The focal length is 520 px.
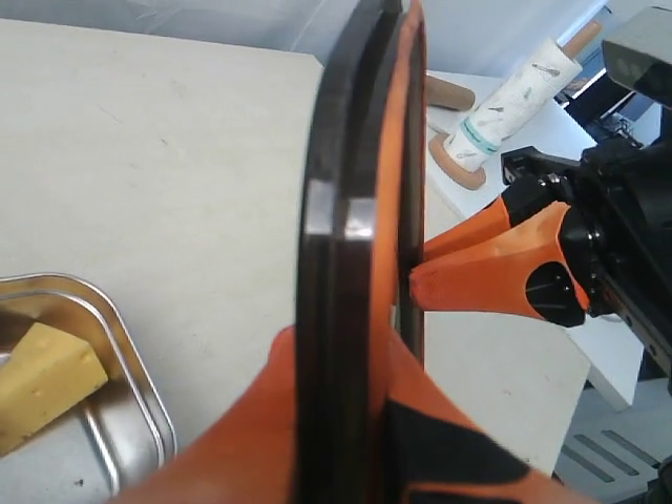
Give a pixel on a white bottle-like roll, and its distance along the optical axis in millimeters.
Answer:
[515,95], 884 millimeters

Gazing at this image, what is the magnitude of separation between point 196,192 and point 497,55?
54.88 inches

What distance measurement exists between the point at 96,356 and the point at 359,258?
0.301 m

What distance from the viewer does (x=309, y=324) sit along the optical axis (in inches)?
3.00

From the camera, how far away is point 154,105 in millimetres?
593

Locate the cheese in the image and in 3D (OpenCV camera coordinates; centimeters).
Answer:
(47,378), at (-16.5, 8.6, 30.1)

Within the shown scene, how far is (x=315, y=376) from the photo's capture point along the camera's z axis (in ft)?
0.251

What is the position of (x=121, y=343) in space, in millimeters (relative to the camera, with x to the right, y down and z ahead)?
(-134, 72, 327)

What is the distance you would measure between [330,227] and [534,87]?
0.890 meters

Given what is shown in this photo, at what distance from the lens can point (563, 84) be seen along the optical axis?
0.857 m

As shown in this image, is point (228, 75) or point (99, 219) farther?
point (228, 75)

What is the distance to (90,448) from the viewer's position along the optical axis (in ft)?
1.058

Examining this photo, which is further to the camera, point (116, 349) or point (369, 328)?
point (116, 349)

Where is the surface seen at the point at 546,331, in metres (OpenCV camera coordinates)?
(0.315, 0.152, 0.774)

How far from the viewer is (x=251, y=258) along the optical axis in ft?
1.699

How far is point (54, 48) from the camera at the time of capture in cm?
55.6

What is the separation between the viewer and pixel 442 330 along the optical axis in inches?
24.50

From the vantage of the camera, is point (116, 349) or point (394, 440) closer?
point (394, 440)
